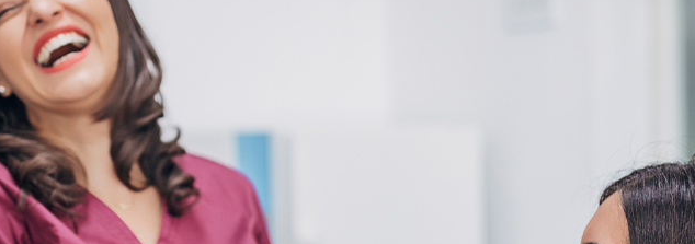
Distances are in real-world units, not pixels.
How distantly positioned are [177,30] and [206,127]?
28 centimetres

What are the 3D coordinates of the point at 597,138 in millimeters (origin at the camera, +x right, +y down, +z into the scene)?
(529, 36, 1797)

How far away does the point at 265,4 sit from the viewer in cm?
231

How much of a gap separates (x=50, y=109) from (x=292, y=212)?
2.86 ft

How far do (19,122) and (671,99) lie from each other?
1393 millimetres

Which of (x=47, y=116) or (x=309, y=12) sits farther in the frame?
(x=309, y=12)

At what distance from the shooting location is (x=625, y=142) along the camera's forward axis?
1832mm

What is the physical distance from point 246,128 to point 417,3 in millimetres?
598

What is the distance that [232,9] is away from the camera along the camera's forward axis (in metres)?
2.26

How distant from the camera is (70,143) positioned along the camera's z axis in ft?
3.53

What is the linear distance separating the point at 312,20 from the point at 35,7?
1.43 m

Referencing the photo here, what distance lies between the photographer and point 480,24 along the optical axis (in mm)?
2121

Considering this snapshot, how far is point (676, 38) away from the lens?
1.86 metres

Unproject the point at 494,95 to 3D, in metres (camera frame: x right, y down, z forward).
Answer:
(0.36, -0.06, 2.08)

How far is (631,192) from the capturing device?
2.51 ft

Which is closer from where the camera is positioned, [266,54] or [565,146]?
[565,146]

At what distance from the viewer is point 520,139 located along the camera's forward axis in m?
2.00

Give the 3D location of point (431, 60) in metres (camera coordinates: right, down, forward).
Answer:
(0.23, -0.17, 2.29)

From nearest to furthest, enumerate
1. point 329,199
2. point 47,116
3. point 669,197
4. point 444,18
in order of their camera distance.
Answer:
point 669,197 → point 47,116 → point 329,199 → point 444,18

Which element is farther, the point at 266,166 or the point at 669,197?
the point at 266,166

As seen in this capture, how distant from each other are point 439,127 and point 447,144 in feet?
0.15

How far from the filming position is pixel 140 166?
1135mm

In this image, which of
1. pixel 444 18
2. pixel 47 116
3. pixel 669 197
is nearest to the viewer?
pixel 669 197
